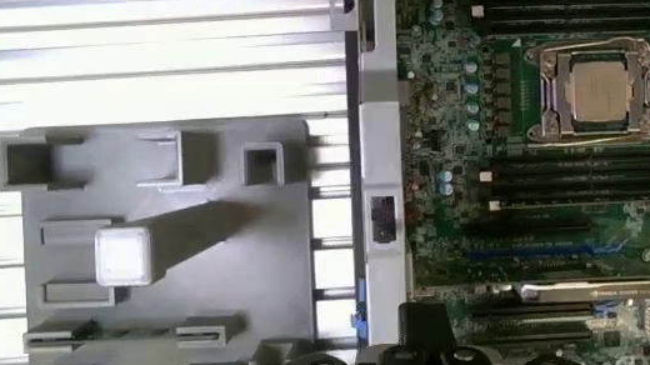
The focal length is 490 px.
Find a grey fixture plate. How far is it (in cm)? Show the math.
Position in the image: (251, 276)
Endpoints: (26, 264), (309, 251)
Span in pixels = √((309 − 26)² + (264 − 251)²) = 283 px
Physical span ≈ 21.7 cm
Distance = focal length × physical span / span in pixels = 490 × 21.7 / 283 = 37.6 cm
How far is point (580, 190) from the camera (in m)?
0.357
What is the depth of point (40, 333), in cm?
34.7
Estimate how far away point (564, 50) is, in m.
0.356
